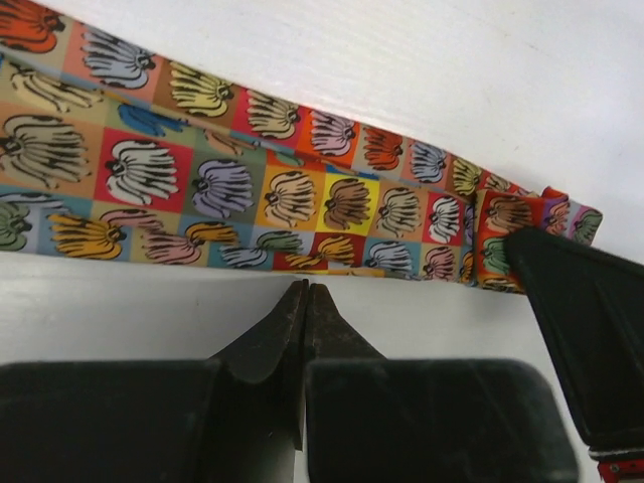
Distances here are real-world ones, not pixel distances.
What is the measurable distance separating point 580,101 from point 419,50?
10.5cm

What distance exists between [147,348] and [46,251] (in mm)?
44

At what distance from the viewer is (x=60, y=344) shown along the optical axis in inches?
4.66

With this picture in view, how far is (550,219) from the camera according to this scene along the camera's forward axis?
166mm

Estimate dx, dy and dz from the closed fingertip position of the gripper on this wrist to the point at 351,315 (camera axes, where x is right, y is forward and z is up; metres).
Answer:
(0.017, 0.016, -0.012)

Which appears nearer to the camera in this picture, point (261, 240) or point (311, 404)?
point (311, 404)

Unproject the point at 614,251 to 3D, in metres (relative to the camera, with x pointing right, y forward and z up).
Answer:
(0.181, 0.243, -0.002)

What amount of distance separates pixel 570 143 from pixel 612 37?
5.6cm

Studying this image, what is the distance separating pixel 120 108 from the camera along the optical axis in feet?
0.34

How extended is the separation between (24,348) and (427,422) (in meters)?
0.13

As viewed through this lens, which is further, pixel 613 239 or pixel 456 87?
pixel 613 239

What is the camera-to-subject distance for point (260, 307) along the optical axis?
0.477ft

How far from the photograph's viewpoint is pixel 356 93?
143 millimetres

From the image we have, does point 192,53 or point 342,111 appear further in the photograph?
point 342,111

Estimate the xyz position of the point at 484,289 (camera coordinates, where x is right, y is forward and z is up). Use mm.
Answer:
(81, 198, -21)

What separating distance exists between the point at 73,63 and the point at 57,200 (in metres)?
0.04

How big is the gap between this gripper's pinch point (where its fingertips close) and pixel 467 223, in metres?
0.07

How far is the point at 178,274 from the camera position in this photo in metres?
0.13

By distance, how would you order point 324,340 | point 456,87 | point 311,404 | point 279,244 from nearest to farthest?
1. point 311,404
2. point 324,340
3. point 279,244
4. point 456,87

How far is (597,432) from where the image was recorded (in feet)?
0.43

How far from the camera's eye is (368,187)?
144mm

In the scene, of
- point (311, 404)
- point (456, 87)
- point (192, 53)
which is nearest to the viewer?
point (311, 404)

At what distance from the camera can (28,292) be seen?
0.11 m

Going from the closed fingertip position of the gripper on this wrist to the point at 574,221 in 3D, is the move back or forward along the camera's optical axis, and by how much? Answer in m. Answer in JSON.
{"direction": "forward", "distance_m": 0.023}

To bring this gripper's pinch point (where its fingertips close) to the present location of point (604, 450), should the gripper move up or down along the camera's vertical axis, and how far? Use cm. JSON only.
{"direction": "down", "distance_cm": 5.1}

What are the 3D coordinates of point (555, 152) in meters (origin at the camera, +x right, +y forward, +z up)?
(0.118, 0.199, 0.048)

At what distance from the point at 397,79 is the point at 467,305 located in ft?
0.37
